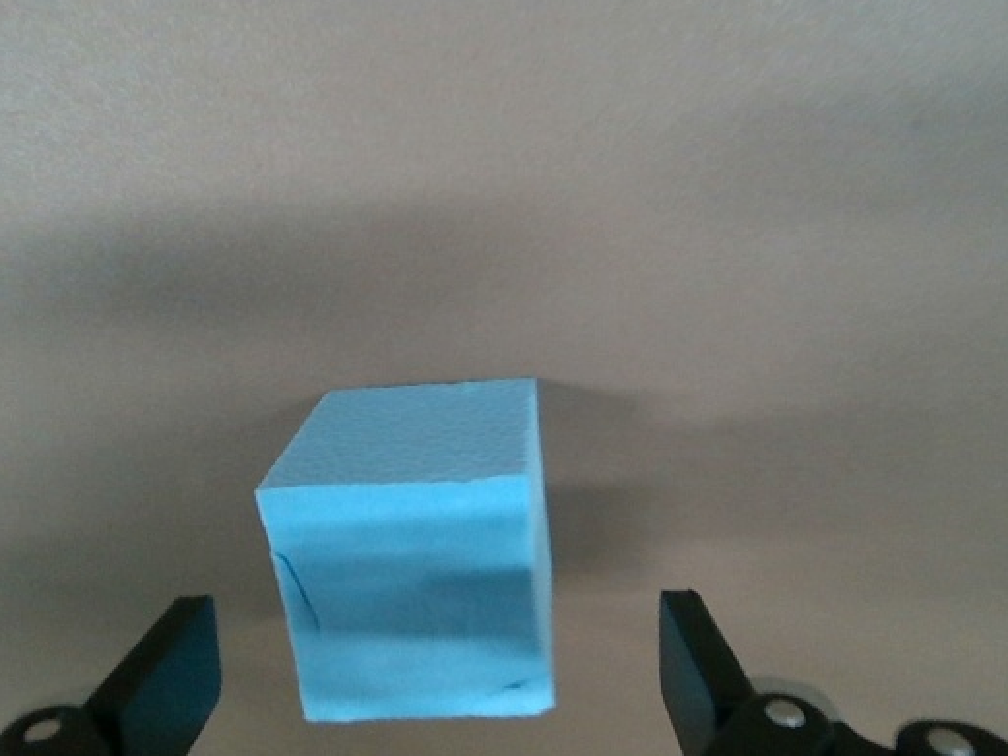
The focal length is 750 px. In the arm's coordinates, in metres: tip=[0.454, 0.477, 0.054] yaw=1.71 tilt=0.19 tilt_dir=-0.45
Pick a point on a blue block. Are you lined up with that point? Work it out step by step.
Blue block: pixel (415, 551)
Spot straight below the gripper: (440, 607)
Offset right in the picture ≈ -0.002 m
Offset up in the picture ≈ 0.021 m
Picture right, in the arm's axes = (cos(yaw), sin(yaw)) = (cos(1.71), sin(1.71)) = (-0.139, 0.990)
Picture up, in the arm's axes = (-sin(yaw), cos(yaw)) = (-0.990, -0.139)
Move = offset right * picture right + offset up * picture up = -0.002 * (-0.139, 0.990) + 0.021 * (-0.990, -0.139) = (-0.021, -0.005) m
Goal = tip + move = (0.454, 0.477) + (-0.021, -0.005) = (0.433, 0.472) m
Distance to move = sqrt((-0.021)^2 + (-0.005)^2) = 0.022 m
Lined up (within 0.02 m)? 0.022 >= 0.02, so no
